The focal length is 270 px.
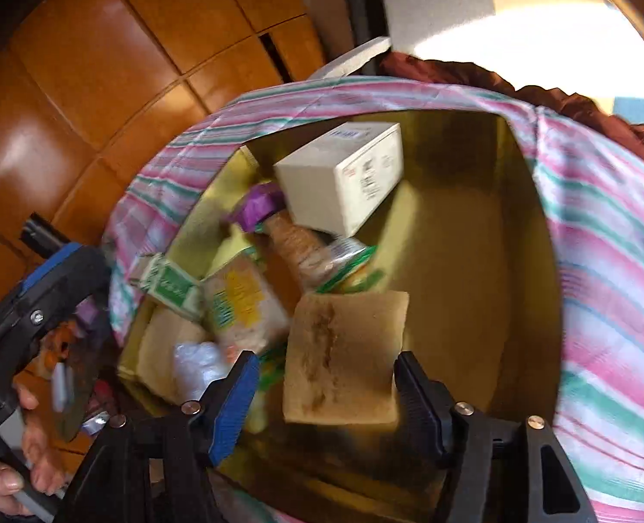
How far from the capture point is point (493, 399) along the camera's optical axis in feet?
0.36

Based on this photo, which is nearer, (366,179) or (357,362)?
(357,362)

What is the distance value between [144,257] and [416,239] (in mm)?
210

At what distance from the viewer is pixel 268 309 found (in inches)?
6.71

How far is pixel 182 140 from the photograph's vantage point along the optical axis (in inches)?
24.32

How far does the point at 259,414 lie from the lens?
154mm

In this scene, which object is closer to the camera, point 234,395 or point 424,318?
point 234,395

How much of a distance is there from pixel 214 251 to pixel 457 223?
0.23 m

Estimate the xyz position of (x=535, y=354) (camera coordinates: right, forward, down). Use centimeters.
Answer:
(10.6, 9.3, 4.3)

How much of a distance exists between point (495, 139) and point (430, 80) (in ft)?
0.95

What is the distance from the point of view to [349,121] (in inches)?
8.79

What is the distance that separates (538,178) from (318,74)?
59.8 cm

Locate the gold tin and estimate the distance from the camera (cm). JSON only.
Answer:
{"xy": [470, 285], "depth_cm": 15.1}

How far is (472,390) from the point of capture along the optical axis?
118mm

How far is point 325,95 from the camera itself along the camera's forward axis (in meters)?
0.40

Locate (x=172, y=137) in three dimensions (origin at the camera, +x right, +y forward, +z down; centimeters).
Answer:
(-50.6, 73.0, -43.3)

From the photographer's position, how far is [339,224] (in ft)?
0.57

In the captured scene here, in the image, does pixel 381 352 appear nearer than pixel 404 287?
Yes
